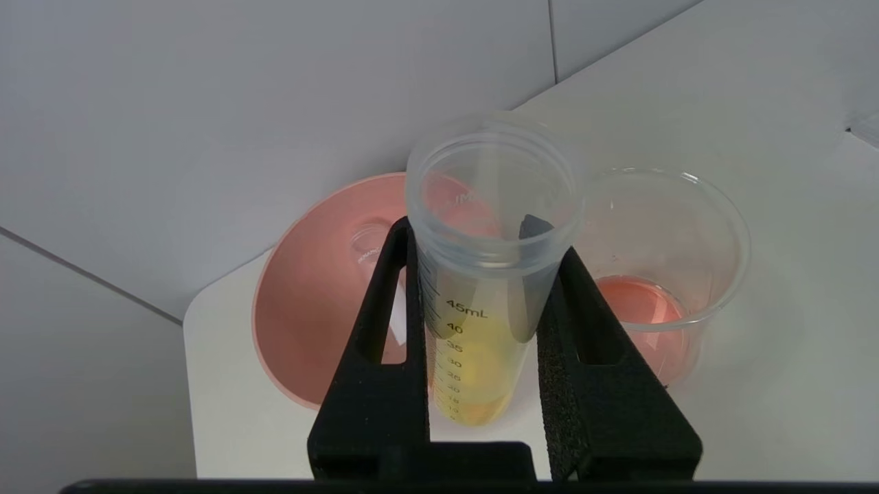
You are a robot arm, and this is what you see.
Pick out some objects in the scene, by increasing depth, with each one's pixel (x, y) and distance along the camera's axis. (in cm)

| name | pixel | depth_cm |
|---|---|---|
| clear plastic cup | [636, 200] | 21.6 |
| pink bowl | [310, 291] | 29.8 |

